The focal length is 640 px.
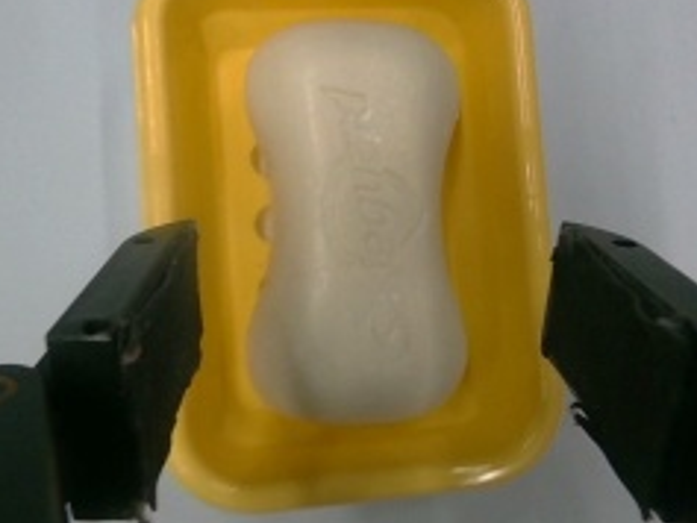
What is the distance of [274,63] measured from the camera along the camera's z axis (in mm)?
142

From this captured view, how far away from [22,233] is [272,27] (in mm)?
86

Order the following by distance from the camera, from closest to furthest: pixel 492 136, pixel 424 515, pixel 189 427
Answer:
pixel 189 427 < pixel 492 136 < pixel 424 515

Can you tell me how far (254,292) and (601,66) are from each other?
0.126 m

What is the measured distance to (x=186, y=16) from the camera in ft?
0.485

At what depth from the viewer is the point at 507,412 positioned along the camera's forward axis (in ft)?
0.514

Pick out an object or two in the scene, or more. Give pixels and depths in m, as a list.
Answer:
- yellow soap dish (157, 77): 0.139 m

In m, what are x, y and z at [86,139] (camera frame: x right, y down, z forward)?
(-0.071, -0.033, 0.169)

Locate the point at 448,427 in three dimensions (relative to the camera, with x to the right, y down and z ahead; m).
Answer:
(0.024, 0.041, 0.160)

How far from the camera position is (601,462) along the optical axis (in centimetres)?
19.3

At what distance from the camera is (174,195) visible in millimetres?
142

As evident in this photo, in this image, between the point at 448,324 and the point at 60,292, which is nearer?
the point at 448,324

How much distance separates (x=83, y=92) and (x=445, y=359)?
0.118 meters

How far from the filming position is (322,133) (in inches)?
5.42

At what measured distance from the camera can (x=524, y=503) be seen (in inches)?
7.44

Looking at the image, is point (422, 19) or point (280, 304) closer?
point (280, 304)

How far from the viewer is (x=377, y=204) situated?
13.9 centimetres

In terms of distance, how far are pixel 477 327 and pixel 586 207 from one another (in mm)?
57
